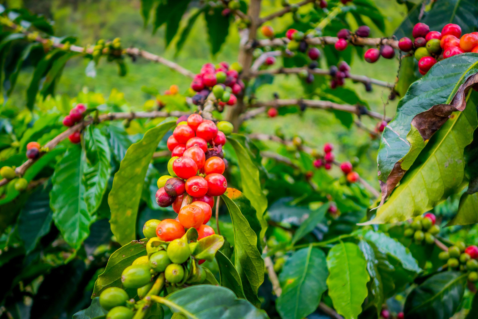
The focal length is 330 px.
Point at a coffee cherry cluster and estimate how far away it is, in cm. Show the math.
Pixel: (193, 176)
Opposite edges: (179, 237), (205, 119)
Size in pixels = √((205 − 179)² + (237 − 119)²) = 121 px
True size ≈ 7.5 cm
Distance from the camera = focal length × true size ÷ size in pixels = 330 × 7.5 ÷ 121 = 20.5 cm
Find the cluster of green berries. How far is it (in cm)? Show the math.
Pixel: (423, 229)
Opposite edges: (406, 236), (436, 220)
Size in pixels = √((436 − 406)² + (236 − 220)²) = 34 px
True size ≈ 3.9 cm
Distance from the camera = focal length × true size ÷ size in pixels = 330 × 3.9 ÷ 34 = 37.9 cm
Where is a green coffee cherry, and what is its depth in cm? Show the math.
Pixel: (113, 298)
Opposite edges: (99, 301), (127, 294)
Size in pixels = √((127 − 99)² + (301 − 294)²) = 29 px
True size ≈ 1.4 cm
Distance from the camera = focal length × true size ÷ size in pixels = 330 × 1.4 ÷ 29 = 15.9 cm
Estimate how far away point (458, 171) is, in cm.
21.3
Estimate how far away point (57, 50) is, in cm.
45.6
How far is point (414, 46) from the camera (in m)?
0.250
